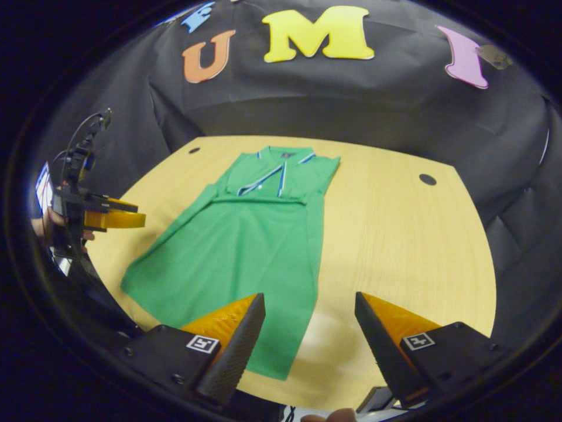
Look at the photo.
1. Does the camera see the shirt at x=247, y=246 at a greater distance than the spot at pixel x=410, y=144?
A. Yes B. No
B. No
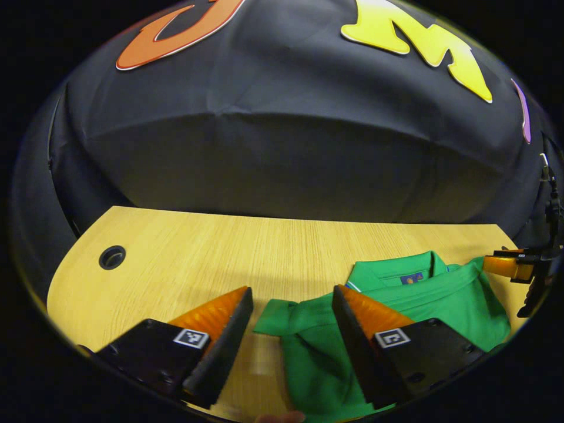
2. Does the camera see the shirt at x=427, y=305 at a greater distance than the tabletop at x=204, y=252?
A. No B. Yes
A. No
